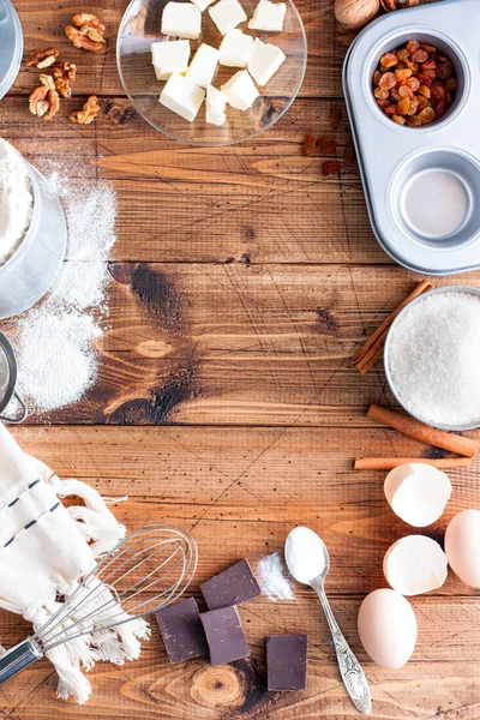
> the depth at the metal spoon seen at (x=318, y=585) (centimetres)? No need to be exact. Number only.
75
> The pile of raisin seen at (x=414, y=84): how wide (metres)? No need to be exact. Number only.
0.06
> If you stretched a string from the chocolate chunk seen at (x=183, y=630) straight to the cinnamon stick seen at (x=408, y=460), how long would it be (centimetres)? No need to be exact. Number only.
20
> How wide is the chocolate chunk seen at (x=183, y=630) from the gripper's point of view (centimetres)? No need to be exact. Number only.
3
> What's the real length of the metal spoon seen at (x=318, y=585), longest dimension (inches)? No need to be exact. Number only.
5
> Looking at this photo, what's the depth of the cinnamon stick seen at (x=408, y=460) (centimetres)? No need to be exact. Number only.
76
